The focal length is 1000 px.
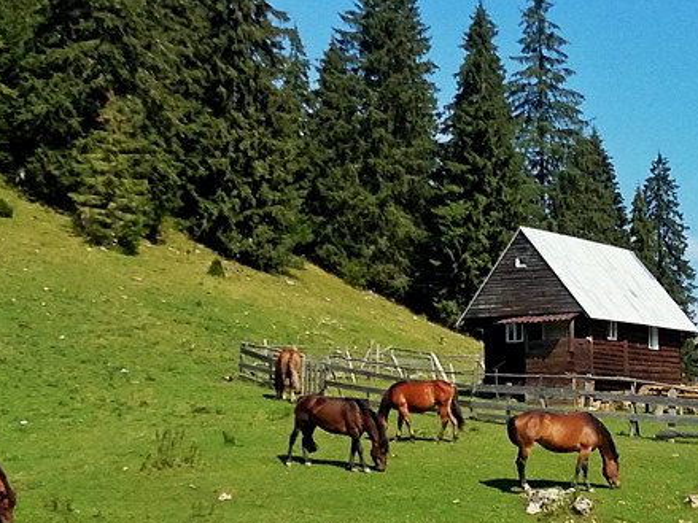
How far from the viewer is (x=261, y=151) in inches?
2225

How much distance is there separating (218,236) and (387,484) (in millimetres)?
36092

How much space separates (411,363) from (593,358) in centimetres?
750

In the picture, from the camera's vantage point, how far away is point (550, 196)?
226ft

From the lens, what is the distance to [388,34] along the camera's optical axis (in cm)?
6736

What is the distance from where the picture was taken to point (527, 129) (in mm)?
68869

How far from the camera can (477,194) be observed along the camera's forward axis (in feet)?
208

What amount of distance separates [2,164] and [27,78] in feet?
21.5

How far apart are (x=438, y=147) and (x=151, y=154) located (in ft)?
75.6

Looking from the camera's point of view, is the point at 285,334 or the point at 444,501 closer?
the point at 444,501

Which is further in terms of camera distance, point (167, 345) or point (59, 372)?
point (167, 345)

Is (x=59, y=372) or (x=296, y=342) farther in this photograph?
(x=296, y=342)

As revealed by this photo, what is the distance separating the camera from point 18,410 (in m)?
27.2

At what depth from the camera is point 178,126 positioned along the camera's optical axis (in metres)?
53.6

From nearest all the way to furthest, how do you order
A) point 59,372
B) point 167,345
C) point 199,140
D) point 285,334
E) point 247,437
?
point 247,437 → point 59,372 → point 167,345 → point 285,334 → point 199,140

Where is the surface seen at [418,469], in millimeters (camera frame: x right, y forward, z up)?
(1565, 22011, -4612)

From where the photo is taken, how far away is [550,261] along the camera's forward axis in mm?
39857

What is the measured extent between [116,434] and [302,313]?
78.9ft

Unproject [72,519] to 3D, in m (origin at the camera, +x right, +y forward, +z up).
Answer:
(-4.89, 17.94, -4.57)

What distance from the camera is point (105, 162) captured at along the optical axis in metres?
48.5

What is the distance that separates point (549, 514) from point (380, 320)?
36.4m

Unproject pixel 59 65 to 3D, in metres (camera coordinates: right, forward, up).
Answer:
(-14.47, 51.10, 9.81)

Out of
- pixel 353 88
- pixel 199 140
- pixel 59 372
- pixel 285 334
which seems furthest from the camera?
pixel 353 88
